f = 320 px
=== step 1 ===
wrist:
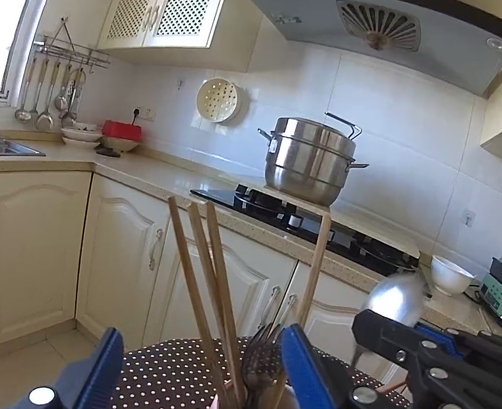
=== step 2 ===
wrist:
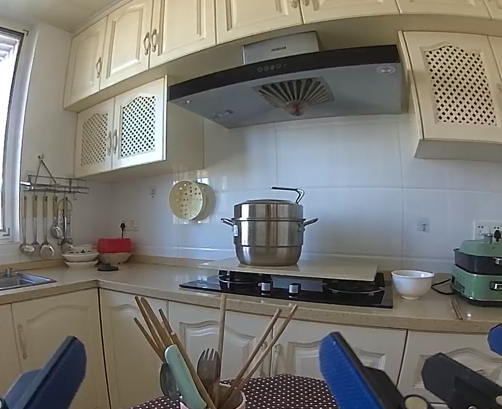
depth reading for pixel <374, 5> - 95 cm.
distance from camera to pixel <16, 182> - 142 cm.
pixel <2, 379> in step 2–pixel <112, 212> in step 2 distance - 139 cm.
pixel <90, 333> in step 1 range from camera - 118 cm.
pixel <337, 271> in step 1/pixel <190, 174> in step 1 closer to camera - Pixel <337, 271> in step 1.
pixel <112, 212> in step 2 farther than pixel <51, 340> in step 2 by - 103 cm.
